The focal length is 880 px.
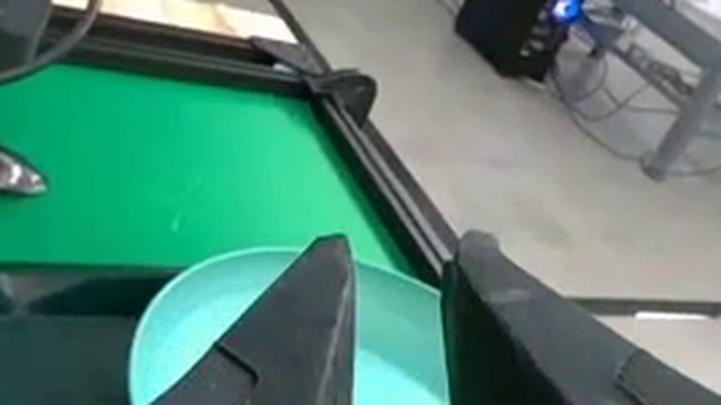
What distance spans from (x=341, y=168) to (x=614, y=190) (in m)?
2.678

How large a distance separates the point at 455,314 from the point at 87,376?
1.259 ft

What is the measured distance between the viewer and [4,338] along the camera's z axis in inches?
17.36

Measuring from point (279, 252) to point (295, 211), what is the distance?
12.6cm

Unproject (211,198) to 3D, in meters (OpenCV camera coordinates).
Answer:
(-0.105, -0.004, 0.619)

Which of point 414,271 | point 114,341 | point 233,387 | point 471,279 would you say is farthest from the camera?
point 414,271

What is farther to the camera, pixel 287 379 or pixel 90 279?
pixel 90 279

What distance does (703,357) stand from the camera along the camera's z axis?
251.8cm

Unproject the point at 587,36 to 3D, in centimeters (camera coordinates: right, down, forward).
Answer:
(105.4, -77.9, 406.6)

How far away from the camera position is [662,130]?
3.806 metres

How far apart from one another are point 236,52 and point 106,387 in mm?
435

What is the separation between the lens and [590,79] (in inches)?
157.16

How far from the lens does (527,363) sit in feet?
0.245

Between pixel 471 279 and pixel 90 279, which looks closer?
pixel 471 279

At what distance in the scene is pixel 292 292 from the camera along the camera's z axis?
0.087 meters

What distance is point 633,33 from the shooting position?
13.377ft

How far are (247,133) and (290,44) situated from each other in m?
0.161

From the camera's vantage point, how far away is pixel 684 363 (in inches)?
96.53

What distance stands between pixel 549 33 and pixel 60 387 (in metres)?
3.576

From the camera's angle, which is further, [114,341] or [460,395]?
[114,341]

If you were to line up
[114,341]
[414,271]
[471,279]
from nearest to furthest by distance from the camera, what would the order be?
1. [471,279]
2. [114,341]
3. [414,271]

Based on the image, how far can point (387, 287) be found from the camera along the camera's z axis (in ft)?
1.804

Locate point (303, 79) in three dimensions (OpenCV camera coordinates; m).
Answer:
(-0.053, -0.114, 0.801)
